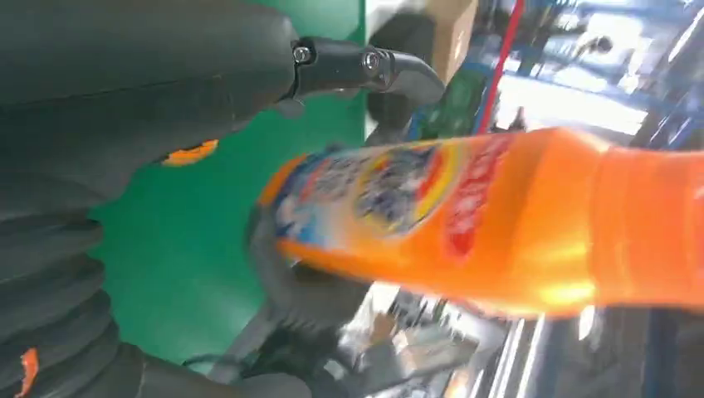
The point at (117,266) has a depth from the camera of 47.6 cm.
